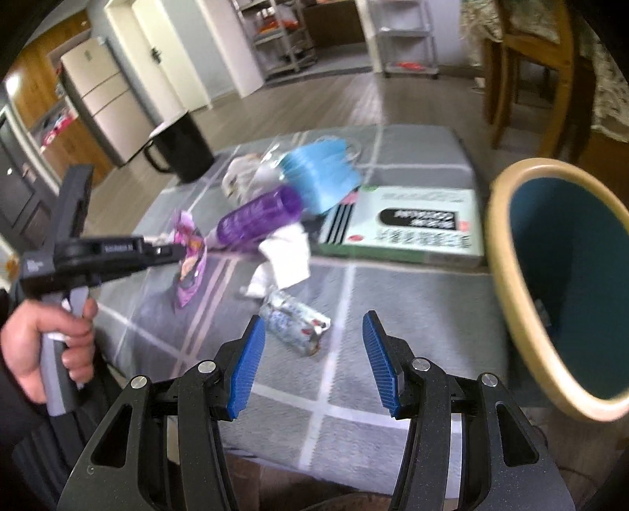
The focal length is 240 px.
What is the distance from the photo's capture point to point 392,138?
27.8cm

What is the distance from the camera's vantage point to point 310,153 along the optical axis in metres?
0.180

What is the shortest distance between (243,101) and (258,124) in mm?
822

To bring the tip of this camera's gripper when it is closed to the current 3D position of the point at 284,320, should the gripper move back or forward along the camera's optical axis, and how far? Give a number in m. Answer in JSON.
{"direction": "forward", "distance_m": 0.035}

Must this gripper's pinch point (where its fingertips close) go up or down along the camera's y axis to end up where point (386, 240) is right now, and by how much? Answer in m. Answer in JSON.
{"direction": "up", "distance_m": 0.051}

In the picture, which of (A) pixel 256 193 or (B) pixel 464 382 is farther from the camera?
(A) pixel 256 193

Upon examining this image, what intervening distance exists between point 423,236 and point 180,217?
22.0cm

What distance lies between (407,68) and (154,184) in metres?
1.686

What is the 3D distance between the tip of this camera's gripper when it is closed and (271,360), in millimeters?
58

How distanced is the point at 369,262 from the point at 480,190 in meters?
0.150

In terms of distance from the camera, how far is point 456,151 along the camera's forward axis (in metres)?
0.235

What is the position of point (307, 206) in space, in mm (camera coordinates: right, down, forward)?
(-6, -42, 188)

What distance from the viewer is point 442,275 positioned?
0.161 meters

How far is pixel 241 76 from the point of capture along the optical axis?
61.68 inches

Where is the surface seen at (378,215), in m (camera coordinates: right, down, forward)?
(0.051, -0.035, 0.187)

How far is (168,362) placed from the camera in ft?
0.584

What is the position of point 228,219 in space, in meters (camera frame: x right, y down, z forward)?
(-0.078, -0.036, 0.205)

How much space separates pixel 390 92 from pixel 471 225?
1.172m

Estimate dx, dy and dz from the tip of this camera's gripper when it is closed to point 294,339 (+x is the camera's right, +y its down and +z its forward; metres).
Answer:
(-0.016, 0.018, 0.030)

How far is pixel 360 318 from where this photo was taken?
0.536 feet

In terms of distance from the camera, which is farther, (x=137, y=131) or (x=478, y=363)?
(x=137, y=131)

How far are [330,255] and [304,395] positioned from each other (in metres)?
0.112

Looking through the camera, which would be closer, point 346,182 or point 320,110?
point 346,182

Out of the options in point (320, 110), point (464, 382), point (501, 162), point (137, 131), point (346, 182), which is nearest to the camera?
point (464, 382)

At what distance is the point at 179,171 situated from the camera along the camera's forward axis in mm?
348

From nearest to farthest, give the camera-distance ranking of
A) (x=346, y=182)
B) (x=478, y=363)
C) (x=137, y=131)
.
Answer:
(x=478, y=363), (x=346, y=182), (x=137, y=131)

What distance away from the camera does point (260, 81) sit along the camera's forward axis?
1.776 metres
